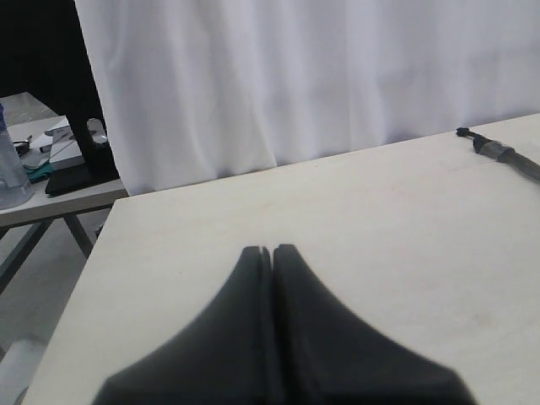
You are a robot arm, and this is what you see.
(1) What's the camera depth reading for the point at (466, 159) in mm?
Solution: 617
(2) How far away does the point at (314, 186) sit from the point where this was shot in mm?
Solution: 622
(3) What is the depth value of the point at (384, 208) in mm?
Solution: 533
